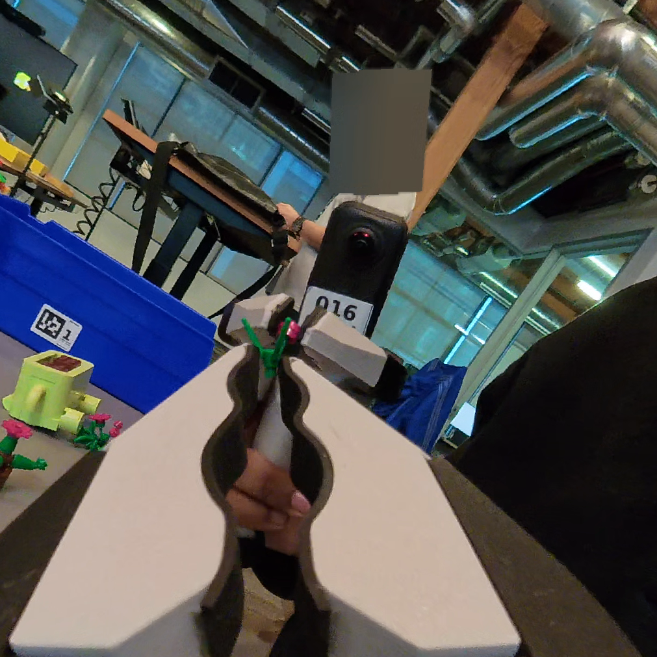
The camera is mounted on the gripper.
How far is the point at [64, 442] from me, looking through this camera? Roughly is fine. approx. 34 centimetres
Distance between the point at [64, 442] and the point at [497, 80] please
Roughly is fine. approx. 326 centimetres
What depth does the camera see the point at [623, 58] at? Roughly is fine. approx. 247 centimetres
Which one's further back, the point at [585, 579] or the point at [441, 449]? the point at [441, 449]
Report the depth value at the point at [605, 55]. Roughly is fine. approx. 249 centimetres
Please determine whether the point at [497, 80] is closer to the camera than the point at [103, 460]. no
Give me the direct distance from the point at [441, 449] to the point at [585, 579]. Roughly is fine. approx. 496 centimetres
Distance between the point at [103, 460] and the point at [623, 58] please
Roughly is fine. approx. 288 centimetres
